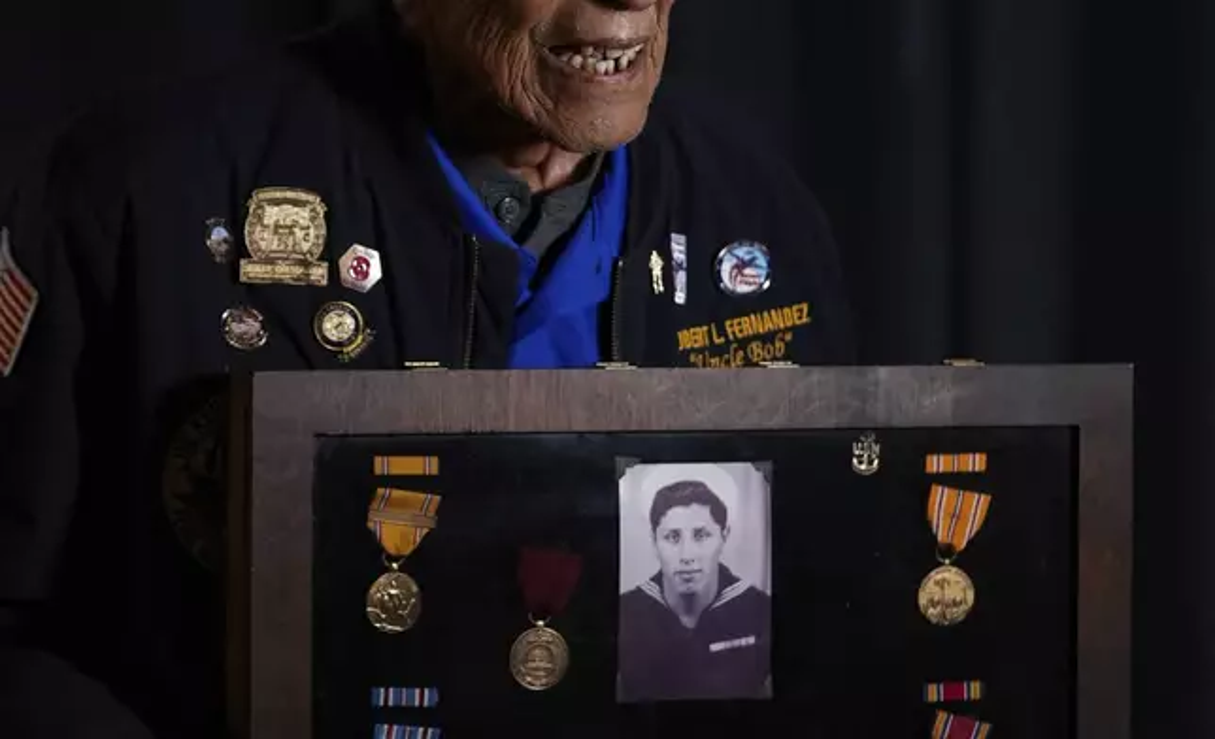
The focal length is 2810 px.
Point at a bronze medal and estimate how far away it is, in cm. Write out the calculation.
Position in the image: (951, 543)
Endpoints: (942, 624), (959, 491)
Size in pixels = √((959 - 942)² + (624 - 491)²) = 134 px
Physical size ≈ 7.3 cm
Distance from the camera = focal length · physical size / size in pixels = 2810 · 7.3 / 134 = 153.1 cm
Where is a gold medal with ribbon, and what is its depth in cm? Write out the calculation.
Position in the image: (399, 545)
Endpoints: (391, 632), (406, 491)
Size in pixels = √((406 - 391)² + (632 - 491)²) = 142 px
Physical size ≈ 7.4 cm
Distance from the camera = focal length · physical size / size in pixels = 2810 · 7.4 / 142 = 146.4 cm
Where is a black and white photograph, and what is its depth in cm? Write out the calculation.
Position in the image: (695, 583)
Endpoints: (691, 700), (699, 464)
Size in pixels = √((699 - 691)² + (700 - 464)²) = 236 px
Physical size ≈ 12.5 cm
Distance from the camera = focal length · physical size / size in pixels = 2810 · 12.5 / 236 = 148.8 cm
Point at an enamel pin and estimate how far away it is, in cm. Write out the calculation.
Position in the image: (285, 238)
Endpoints: (283, 283), (285, 189)
Size in pixels = √((285 - 283)² + (283 - 189)²) = 94 px
Physical size ≈ 5.6 cm
Distance from the camera = focal length · physical size / size in pixels = 2810 · 5.6 / 94 = 167.4 cm
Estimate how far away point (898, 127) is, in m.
2.03
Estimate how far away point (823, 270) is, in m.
1.91
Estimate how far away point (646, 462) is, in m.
1.48
